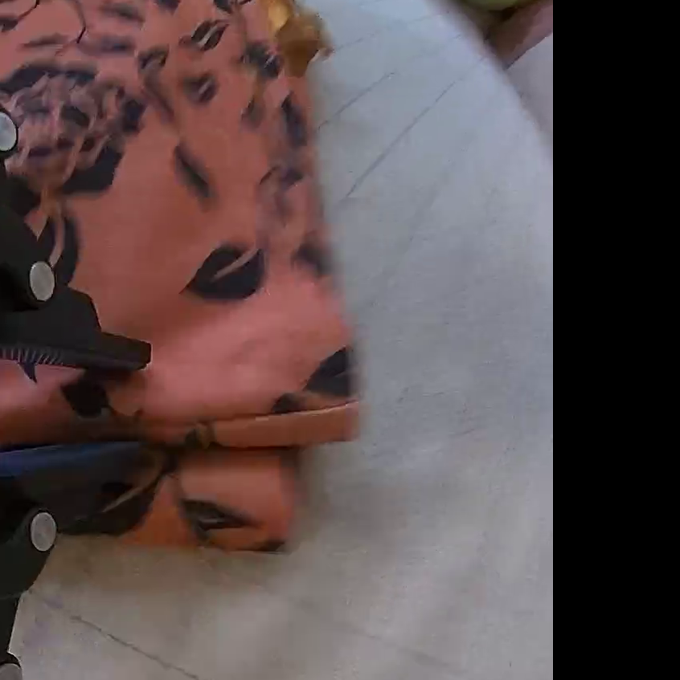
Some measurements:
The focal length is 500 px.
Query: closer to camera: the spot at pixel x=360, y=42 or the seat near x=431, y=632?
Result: The seat near x=431, y=632
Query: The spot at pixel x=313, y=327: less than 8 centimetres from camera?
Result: No
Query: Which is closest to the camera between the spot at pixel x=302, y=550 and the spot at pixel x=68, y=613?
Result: The spot at pixel x=68, y=613
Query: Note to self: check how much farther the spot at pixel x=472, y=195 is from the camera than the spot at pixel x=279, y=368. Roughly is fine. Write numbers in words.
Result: Fourteen centimetres
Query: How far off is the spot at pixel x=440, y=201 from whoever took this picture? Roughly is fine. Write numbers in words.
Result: Twenty-six centimetres
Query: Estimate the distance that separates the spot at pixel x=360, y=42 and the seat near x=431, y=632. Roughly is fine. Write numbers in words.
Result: Thirty-six centimetres
